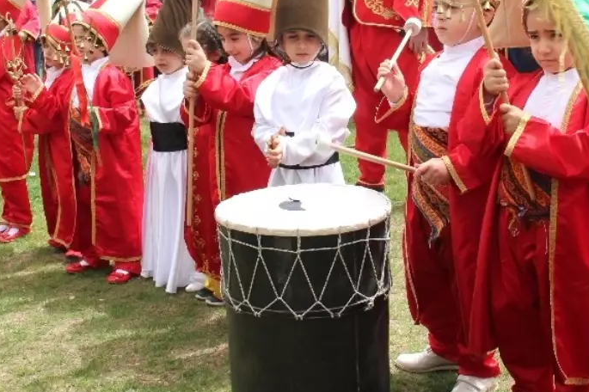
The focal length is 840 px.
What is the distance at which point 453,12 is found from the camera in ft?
10.7

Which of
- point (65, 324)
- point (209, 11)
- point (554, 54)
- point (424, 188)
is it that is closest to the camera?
point (554, 54)

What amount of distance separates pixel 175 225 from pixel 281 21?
1655 millimetres

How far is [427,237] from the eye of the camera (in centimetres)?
359

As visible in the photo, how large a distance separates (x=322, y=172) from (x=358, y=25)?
1483 millimetres

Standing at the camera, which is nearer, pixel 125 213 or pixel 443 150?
pixel 443 150

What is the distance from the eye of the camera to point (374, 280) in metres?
3.15

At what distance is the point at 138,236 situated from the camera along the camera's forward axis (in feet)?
18.5

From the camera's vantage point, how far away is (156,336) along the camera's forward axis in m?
4.58

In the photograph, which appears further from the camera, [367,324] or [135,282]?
[135,282]

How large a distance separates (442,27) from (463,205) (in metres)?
0.71

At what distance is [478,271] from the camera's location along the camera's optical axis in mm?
3182

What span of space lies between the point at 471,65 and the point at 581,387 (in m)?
1.29

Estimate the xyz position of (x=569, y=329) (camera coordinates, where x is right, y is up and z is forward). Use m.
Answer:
(1.00, -0.49, 3.02)

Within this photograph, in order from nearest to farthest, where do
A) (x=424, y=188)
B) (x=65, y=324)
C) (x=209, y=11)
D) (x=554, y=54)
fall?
(x=554, y=54) → (x=424, y=188) → (x=65, y=324) → (x=209, y=11)

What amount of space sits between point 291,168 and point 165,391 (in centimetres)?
122

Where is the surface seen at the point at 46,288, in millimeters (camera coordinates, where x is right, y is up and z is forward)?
(-1578, -586, 5584)

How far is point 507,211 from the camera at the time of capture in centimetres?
313

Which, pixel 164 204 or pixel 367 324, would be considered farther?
pixel 164 204

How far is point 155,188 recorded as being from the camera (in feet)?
17.5

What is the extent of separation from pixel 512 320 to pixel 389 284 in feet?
1.60

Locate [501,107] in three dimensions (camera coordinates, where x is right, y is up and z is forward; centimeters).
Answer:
(72, 31, 288)

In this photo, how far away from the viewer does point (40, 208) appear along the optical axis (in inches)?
305
